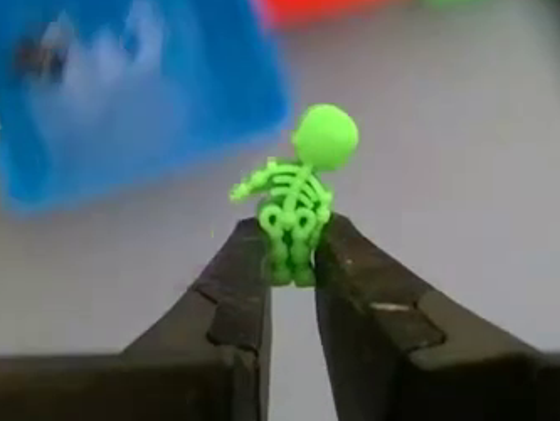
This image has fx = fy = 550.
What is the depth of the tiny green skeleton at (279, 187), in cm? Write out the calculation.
Real span: about 1.6 cm
Edges: (249, 178), (331, 203)
Span in pixels = sqrt((331 - 249)^2 + (203 - 178)^2) = 86 px
Distance = focal length * real span / span in pixels = 550 * 1.6 / 86 = 10.2 cm
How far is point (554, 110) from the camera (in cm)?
32.4
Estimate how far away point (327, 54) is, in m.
0.292
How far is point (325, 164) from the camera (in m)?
0.103
